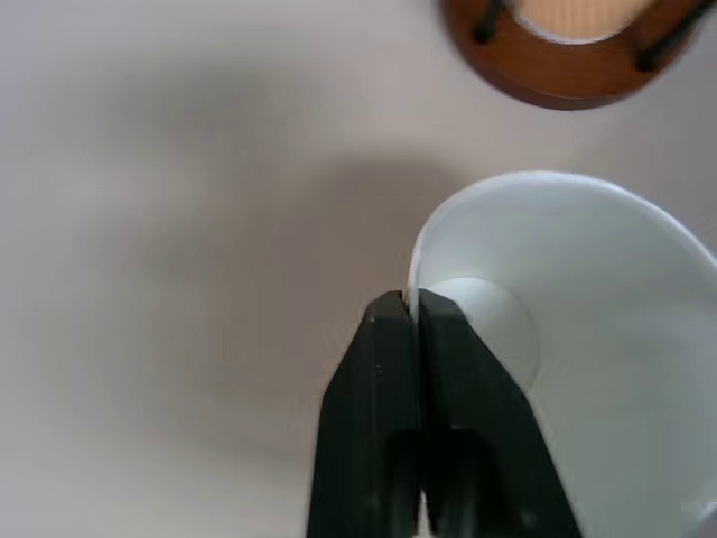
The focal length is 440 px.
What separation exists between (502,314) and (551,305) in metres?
0.017

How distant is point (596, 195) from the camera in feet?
0.278

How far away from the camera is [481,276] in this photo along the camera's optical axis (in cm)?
14.8

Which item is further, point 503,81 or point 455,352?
point 503,81

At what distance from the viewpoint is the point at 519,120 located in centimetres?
18.0

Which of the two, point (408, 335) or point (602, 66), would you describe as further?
point (602, 66)

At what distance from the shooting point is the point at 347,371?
0.222 feet

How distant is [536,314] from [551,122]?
8.6cm

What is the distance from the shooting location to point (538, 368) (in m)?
0.143

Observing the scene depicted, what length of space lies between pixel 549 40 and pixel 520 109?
28 millimetres

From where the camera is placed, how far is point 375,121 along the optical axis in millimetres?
177

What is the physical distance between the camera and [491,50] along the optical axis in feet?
0.576

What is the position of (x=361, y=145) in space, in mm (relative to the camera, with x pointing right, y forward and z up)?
(1, 174, 50)

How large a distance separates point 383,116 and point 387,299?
0.376ft

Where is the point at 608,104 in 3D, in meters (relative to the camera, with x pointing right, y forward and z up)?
(0.103, 0.180, 0.069)

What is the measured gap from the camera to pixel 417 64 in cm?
18.1

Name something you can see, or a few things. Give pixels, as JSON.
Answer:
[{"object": "white wall", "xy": [583, 291]}]
